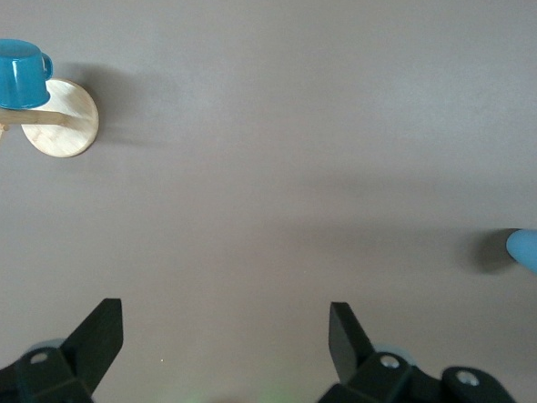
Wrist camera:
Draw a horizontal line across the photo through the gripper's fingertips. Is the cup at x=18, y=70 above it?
Yes.
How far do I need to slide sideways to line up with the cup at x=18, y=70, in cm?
It's 28.1cm left.
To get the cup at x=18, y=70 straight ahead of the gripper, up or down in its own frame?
Go up.
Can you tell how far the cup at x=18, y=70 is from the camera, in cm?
The camera is 44.1cm from the cup at x=18, y=70.
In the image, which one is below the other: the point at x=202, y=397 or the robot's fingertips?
The point at x=202, y=397 appears below the robot's fingertips in the image.
